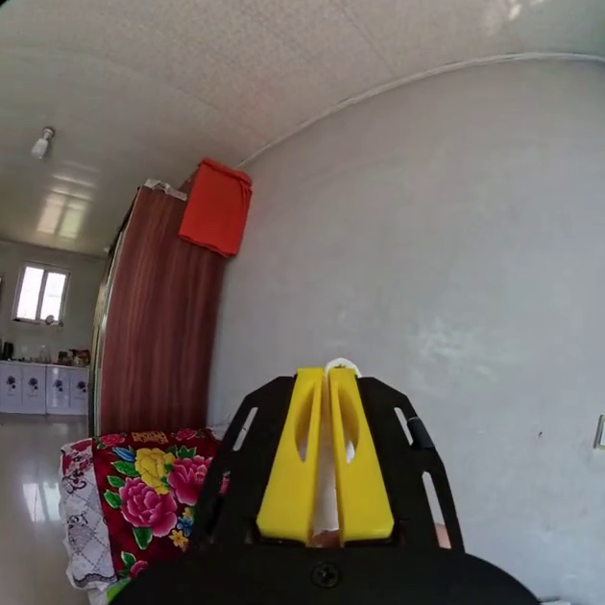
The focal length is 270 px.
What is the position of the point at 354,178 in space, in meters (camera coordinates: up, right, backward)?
(0.633, 0.247, -1.302)

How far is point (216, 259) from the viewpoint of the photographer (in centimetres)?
179.1

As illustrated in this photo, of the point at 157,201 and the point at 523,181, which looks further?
the point at 157,201

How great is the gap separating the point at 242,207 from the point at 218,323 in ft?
2.673

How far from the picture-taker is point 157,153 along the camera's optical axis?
1.973 metres

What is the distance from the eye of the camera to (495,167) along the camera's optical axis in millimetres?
849

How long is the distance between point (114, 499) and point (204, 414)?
36.31 inches

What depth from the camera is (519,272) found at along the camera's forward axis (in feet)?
2.383

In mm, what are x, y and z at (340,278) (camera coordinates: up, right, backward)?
(108, 167, -1210)

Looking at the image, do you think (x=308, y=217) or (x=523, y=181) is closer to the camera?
(x=523, y=181)

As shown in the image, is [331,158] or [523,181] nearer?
[523,181]

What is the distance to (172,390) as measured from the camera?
147.7 cm

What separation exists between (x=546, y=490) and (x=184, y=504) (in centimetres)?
133.2

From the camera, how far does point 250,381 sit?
4.752 feet

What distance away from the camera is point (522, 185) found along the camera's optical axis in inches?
30.12

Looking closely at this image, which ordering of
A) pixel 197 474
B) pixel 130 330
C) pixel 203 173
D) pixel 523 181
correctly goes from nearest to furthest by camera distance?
1. pixel 523 181
2. pixel 197 474
3. pixel 130 330
4. pixel 203 173

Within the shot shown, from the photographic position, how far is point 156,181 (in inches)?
61.79

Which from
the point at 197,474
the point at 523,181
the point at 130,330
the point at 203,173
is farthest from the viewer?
the point at 203,173

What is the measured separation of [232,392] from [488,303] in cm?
140.1

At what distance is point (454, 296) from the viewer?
33.94 inches

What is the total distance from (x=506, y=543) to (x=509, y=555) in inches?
2.26

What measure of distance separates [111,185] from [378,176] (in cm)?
257.0

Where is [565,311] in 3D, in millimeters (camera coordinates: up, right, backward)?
(27, 808, -598)
